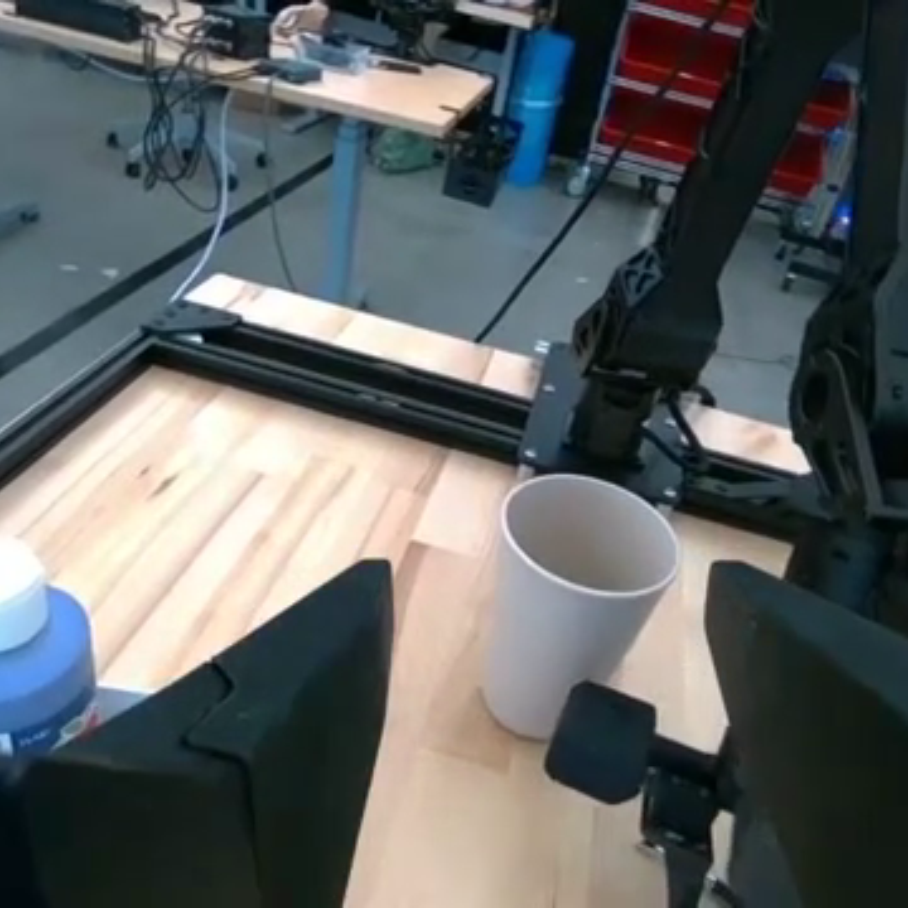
(1) In a mirrored copy of the camera image, which side of the blue bottle seen at (1, 651) would the tall white cup appear on: left or right?
Solution: left
(2) If you widened the canvas to add room next to the blue bottle seen at (1, 651) on the side away from the tall white cup, which edge would you extend, left or right?
Solution: left
(3) Pulled directly away from the camera, would the tall white cup lead the way ahead of the blue bottle seen at (1, 651)?
Solution: yes
